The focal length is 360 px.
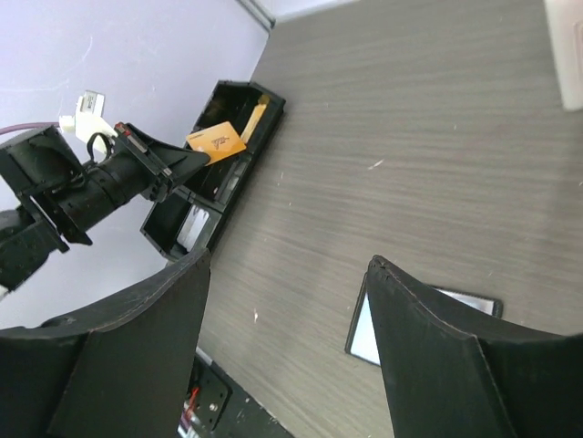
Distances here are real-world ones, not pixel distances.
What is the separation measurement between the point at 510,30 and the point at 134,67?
2.186 feet

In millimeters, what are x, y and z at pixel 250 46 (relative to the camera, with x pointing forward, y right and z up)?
(885, -107, 430)

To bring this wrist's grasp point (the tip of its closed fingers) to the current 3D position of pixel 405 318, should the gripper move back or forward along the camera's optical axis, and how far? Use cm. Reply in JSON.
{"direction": "back", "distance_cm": 5.1}

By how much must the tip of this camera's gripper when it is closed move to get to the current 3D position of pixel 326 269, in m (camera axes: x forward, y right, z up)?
(0.349, 0.050, -0.053)

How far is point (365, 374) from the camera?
410mm

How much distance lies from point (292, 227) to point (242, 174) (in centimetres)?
15.7

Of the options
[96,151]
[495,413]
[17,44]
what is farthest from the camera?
[17,44]

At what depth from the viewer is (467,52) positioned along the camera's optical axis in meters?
0.470

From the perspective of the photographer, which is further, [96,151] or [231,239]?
[231,239]

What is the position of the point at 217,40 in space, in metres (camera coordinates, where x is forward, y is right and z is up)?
(0.826, -0.176, 0.414)

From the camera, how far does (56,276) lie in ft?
2.352

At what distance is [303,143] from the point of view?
623 mm

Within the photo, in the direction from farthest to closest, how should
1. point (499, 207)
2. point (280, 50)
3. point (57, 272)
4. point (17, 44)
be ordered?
1. point (280, 50)
2. point (57, 272)
3. point (17, 44)
4. point (499, 207)

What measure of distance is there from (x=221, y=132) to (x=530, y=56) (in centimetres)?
44.7

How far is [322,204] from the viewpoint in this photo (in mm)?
545

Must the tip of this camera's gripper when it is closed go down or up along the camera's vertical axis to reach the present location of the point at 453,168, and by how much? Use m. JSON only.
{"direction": "up", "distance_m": 0.078}

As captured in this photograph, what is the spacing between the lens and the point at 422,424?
0.284ft

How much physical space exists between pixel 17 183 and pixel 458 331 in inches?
16.97

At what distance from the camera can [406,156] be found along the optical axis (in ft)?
1.563

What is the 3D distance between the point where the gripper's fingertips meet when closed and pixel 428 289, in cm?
6.3

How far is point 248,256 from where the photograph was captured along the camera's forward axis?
24.16 inches

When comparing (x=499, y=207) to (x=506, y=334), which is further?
(x=499, y=207)

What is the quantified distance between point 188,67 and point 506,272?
744 mm

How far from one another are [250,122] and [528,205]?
52.5 centimetres

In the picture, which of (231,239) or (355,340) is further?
(231,239)

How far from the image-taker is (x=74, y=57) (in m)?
0.657

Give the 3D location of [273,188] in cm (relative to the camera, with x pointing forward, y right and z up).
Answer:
(63.4, -3.4, 5.3)
